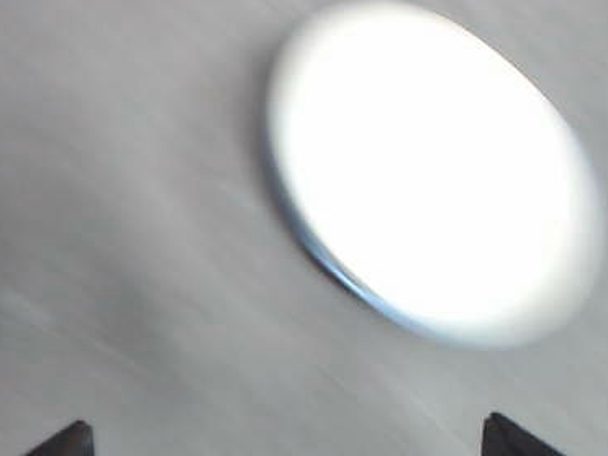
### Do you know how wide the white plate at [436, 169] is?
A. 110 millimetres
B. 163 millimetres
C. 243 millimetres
C. 243 millimetres

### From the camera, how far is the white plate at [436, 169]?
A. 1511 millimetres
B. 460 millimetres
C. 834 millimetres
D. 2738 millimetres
B. 460 millimetres

